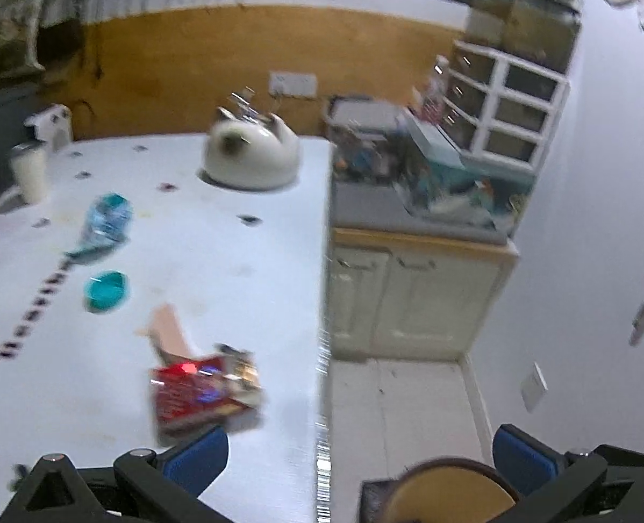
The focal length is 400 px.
distance from camera to the teal cap seen at (106, 291)? No need to be exact.
Roughly 0.42 meters from the viewpoint.
Camera-to-surface at (178, 378) range? No need to be exact.
I'd say 0.31 meters.
Find the distance between the surface at (228, 248) and the camera. No need to be exact.
Close to 0.51 meters.
If I'm looking through this camera, how far away is the white cat-shaped kettle seen at (251, 158)? No need to be exact.
It's about 0.62 meters away.
I'm wondering how far the white cat-shaped kettle seen at (251, 158) is from the surface at (531, 408). No need to be exact.
Roughly 0.87 meters in a straight line.
Nearer to camera: the tan scrap seen at (168, 332), or the brown-rimmed trash bin seen at (448, 496)?
The tan scrap sits closer.
